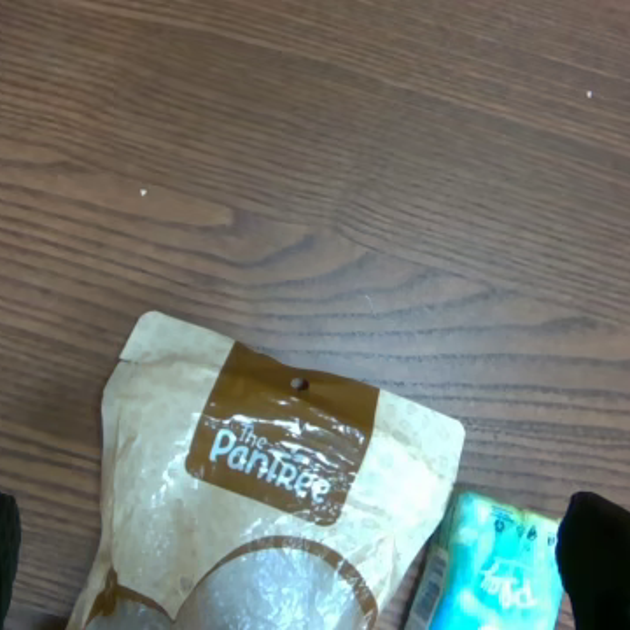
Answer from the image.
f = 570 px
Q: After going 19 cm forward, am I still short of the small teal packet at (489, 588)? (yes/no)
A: No.
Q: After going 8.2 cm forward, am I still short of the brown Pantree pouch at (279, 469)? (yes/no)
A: Yes.
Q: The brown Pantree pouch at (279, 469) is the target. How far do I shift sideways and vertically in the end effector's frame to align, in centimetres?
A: Left by 0.1 cm, then down by 8.4 cm.
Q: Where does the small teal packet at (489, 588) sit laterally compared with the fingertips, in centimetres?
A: Right by 8.4 cm.
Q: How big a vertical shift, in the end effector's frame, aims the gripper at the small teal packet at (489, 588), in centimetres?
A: Down by 12.8 cm.
